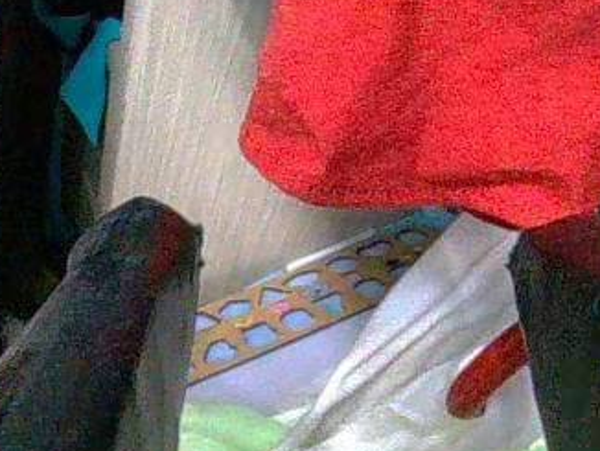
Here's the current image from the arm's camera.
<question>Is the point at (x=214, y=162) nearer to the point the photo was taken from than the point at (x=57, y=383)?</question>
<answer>nope</answer>
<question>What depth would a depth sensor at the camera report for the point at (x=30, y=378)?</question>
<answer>It's roughly 6.3 centimeters from the lens.</answer>
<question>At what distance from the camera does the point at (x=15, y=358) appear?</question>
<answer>6.6 centimeters, roughly.</answer>
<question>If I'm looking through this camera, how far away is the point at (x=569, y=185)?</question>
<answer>That's 14.7 centimeters.</answer>
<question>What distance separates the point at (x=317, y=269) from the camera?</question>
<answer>Its depth is about 67.6 centimeters.</answer>
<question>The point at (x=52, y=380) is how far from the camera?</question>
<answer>6.3 centimeters from the camera.</answer>
